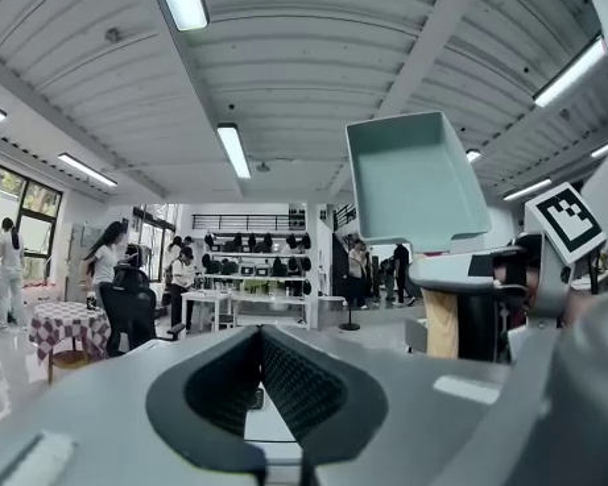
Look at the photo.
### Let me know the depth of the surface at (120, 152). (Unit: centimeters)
The camera is 200.0 centimeters from the surface at (120, 152).

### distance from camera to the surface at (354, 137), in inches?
11.3 inches or so.

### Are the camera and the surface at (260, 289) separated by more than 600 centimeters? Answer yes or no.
No

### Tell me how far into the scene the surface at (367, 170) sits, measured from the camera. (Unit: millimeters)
280 millimeters from the camera.

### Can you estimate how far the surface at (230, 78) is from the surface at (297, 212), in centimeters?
Around 379.1 centimeters.

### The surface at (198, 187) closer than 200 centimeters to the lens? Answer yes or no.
No

